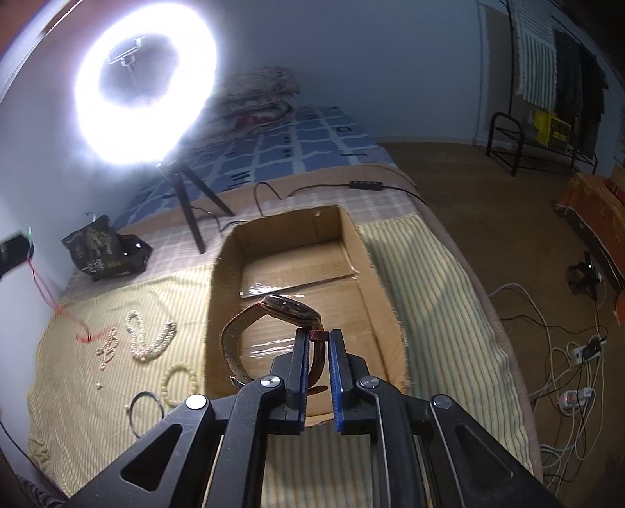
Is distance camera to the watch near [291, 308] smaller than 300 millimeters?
yes
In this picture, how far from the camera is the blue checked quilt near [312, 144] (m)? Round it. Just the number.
0.75
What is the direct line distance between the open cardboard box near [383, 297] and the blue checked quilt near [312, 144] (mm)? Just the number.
705
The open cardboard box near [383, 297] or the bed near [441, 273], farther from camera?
bed
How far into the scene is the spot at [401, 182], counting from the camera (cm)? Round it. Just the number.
48
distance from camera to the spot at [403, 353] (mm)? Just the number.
177
